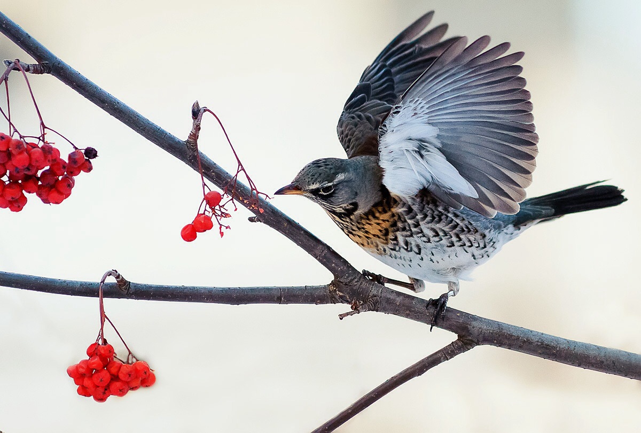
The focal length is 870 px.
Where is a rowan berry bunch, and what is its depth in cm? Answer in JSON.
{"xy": [216, 198], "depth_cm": 53.1}
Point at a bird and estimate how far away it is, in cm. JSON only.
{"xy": [438, 160], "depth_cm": 62.7}
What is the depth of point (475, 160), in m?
0.629
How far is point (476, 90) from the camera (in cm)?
60.0
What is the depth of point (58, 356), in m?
0.899
